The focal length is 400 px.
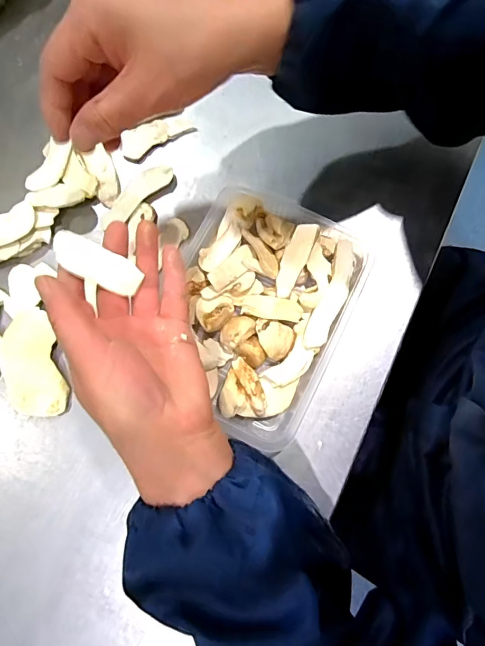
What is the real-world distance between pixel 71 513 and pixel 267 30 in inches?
13.46

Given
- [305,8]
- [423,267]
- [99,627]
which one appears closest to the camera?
[305,8]

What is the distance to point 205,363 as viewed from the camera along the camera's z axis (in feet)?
1.00

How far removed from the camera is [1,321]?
0.32 meters

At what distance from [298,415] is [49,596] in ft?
0.73

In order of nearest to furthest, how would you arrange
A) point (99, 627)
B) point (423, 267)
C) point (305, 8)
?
1. point (305, 8)
2. point (99, 627)
3. point (423, 267)

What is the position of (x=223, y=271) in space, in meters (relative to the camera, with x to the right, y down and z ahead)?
(-0.015, -0.040, 0.318)

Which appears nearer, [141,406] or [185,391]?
[141,406]

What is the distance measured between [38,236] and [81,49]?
6.45 inches

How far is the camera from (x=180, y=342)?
252 mm

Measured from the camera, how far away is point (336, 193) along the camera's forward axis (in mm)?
352

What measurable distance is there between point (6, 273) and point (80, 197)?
0.289 ft

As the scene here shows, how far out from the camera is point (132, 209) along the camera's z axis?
0.34 m

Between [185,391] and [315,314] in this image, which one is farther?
[315,314]

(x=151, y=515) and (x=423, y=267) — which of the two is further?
(x=423, y=267)

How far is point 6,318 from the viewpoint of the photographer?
12.74 inches

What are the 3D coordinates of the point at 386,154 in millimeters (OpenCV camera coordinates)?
(128, -149, 359)

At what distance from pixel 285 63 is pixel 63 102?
130 millimetres

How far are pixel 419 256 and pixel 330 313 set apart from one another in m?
0.10

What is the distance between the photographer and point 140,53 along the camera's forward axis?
0.21 metres

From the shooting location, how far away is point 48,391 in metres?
0.31

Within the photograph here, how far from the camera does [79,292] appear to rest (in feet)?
0.87

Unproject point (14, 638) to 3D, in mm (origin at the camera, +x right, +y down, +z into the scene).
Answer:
(-161, 223, 283)
